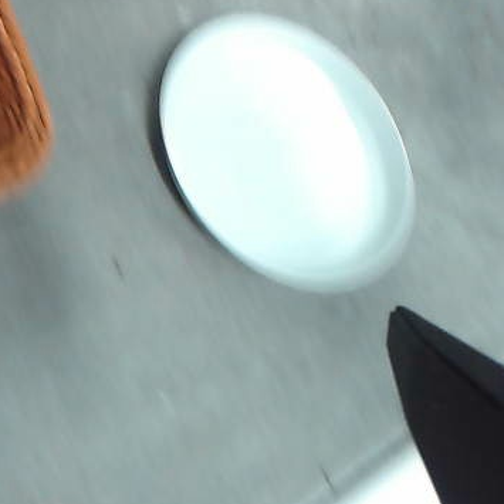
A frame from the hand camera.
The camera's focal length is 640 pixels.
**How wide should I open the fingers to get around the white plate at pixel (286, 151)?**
20.0 cm

